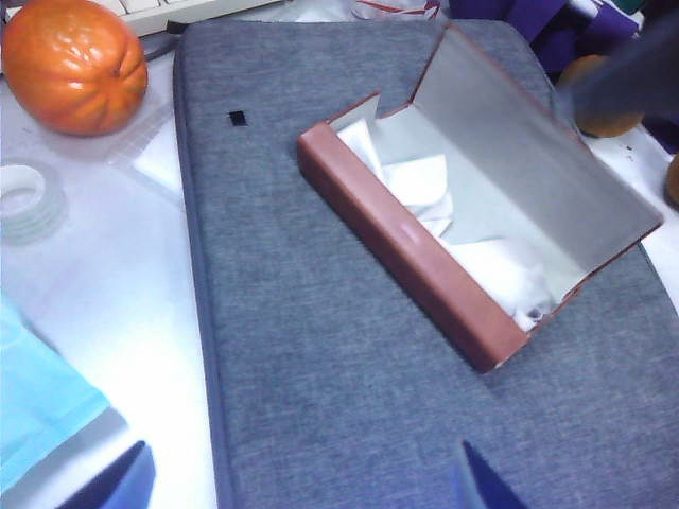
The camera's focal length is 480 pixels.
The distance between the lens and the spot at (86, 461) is 22.4 cm.
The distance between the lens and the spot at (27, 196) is 28.0 cm.
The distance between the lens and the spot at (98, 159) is 30.5 cm.
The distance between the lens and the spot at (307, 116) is 31.2 cm.
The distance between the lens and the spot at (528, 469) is 23.4 cm.
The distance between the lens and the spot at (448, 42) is 27.7 cm.
